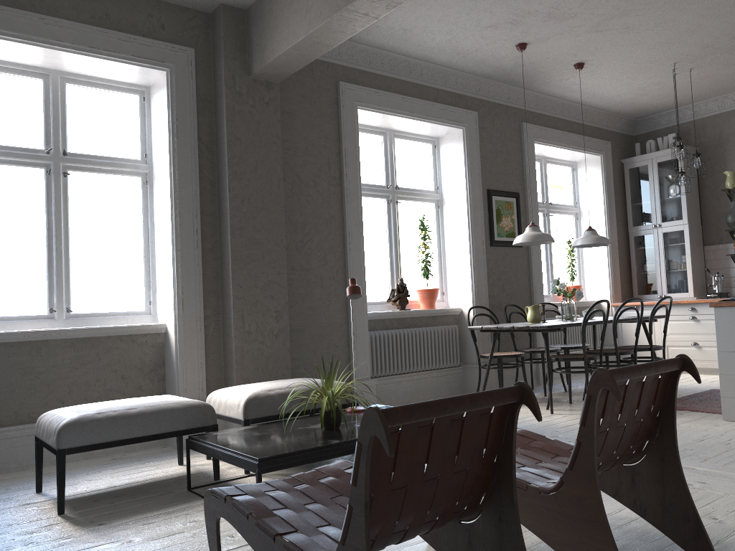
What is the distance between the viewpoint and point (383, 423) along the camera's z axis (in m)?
1.33

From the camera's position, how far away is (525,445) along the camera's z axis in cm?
259

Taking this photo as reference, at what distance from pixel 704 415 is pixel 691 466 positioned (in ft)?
5.28

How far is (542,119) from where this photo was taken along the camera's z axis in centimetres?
752

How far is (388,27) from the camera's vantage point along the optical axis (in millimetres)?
5378

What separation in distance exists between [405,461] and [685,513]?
4.14ft

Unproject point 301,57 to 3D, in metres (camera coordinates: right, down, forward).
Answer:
(-0.67, -1.58, 4.60)

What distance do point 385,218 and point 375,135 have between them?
2.78 feet

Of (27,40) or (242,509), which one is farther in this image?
(27,40)

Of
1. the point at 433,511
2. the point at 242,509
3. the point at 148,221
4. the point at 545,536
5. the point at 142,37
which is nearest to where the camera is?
the point at 433,511

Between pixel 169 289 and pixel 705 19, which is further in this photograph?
pixel 705 19

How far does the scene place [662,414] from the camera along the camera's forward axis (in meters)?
2.26

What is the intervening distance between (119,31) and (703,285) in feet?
22.9

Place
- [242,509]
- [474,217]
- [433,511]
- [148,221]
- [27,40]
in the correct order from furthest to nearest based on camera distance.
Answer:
[474,217] → [148,221] → [27,40] → [242,509] → [433,511]

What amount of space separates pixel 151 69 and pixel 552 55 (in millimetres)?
3698

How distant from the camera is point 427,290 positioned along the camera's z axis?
6408 mm

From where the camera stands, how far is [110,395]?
4507 mm

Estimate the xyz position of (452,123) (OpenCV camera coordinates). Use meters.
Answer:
(0.59, -1.57, 6.53)

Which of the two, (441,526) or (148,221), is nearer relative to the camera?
(441,526)

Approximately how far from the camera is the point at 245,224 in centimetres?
481

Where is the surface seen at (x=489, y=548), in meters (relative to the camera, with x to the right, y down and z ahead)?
(0.26, 0.75, 1.75)

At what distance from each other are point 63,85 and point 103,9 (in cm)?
62

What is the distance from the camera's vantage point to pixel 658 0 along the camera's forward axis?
16.8ft
